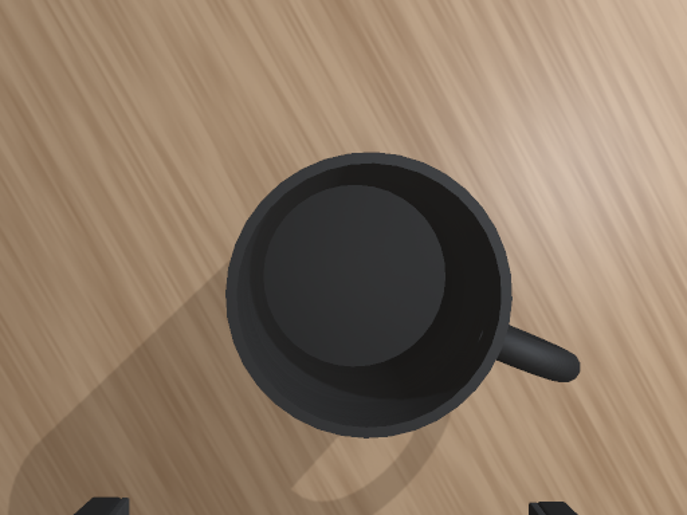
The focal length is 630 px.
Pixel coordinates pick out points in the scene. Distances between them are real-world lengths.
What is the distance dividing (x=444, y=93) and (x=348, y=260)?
3.03 inches

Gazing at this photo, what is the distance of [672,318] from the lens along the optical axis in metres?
0.256

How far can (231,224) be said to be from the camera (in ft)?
0.815

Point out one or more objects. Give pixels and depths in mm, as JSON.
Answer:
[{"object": "mug", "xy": [376, 298], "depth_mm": 247}]

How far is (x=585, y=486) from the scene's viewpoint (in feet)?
0.845

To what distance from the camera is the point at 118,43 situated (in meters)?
0.244

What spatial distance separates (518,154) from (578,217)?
0.035 metres

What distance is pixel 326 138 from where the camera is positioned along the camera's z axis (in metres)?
0.248

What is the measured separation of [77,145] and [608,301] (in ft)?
0.725

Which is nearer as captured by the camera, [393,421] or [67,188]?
[393,421]

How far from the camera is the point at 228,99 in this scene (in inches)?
9.70

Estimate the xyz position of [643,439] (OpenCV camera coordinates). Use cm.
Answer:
(12.3, 7.5, 25.8)

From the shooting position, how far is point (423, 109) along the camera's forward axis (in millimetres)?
249

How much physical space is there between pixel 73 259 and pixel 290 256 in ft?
0.281

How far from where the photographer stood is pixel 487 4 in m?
0.248

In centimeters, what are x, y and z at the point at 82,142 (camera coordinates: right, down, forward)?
(-10.2, -4.5, 24.5)

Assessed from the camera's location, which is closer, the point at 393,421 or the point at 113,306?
the point at 393,421
